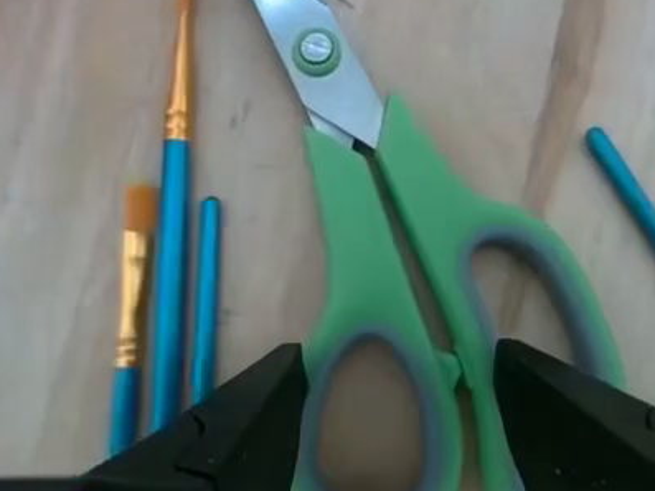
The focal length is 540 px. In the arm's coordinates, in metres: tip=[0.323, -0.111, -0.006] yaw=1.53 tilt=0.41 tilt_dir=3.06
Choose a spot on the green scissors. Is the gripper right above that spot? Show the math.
Green scissors: pixel (423, 343)
Spot straight below the gripper: (393, 358)
Error right in the image: about 0.006 m
Error up in the image: about 0.002 m
Image right, in the arm's axes = (cos(yaw), sin(yaw)) = (cos(1.53), sin(1.53)) = (0.041, 0.999)
Image up, in the arm's axes = (-sin(yaw), cos(yaw)) = (-0.999, 0.041)
Move = error right * image right + error up * image up = 0.006 * (0.041, 0.999) + 0.002 * (-0.999, 0.041) = (-0.002, 0.006) m
Target = tip + move = (0.323, -0.111) + (-0.002, 0.006) = (0.321, -0.105) m
Length of the move = sqrt((-0.002)^2 + 0.006^2) = 0.006 m
Lined up (within 0.02 m)? 0.006 < 0.02, so yes
